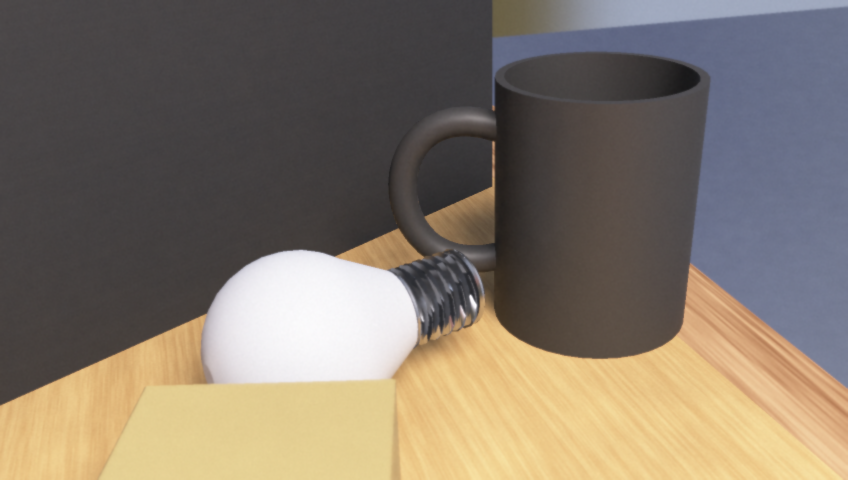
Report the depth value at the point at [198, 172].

approximately 293 mm

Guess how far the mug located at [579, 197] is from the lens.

approximately 254 mm

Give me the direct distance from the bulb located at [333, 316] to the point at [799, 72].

approximately 4304 mm

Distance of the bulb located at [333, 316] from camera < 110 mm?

no

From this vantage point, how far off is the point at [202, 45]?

approximately 281 mm

